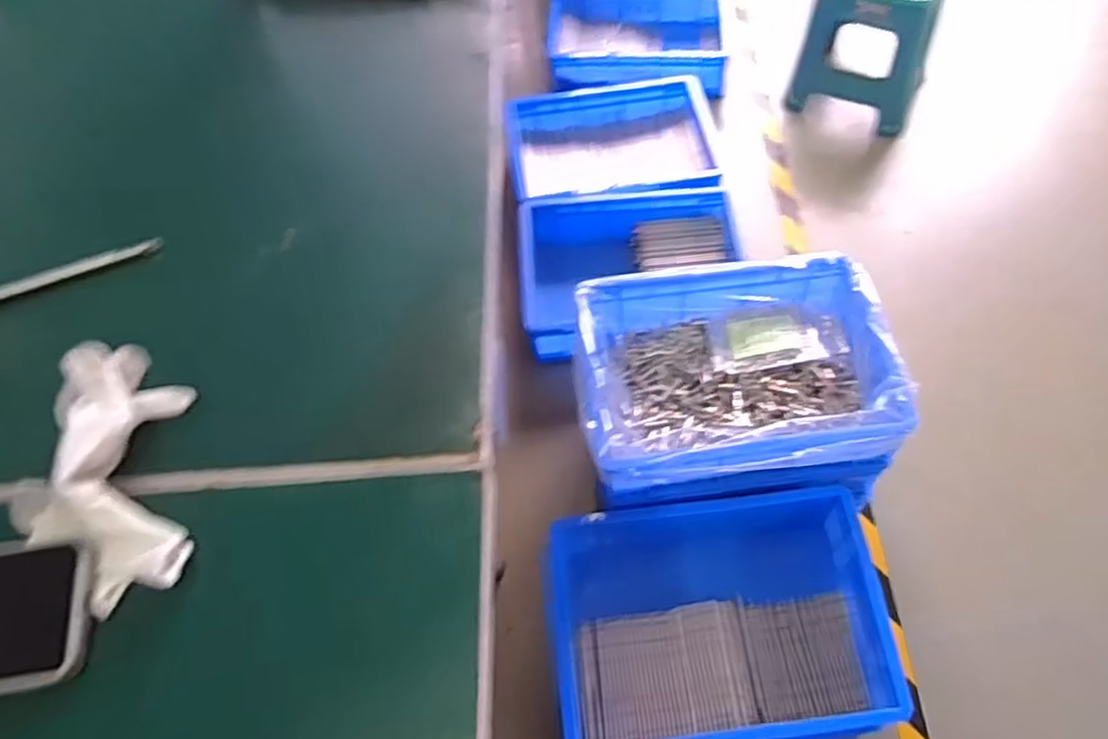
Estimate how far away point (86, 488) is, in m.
0.393
